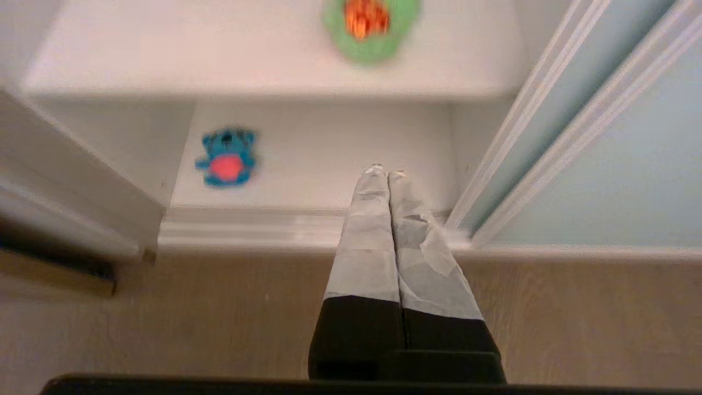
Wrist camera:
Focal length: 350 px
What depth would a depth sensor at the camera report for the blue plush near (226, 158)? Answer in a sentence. The camera sees the blue plush near (226, 158) at a depth of 91.7 centimetres.
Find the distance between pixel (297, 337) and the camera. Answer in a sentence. Pixel (297, 337) lies at roughly 88.9 centimetres from the camera.
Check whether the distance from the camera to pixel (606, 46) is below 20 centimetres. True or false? False
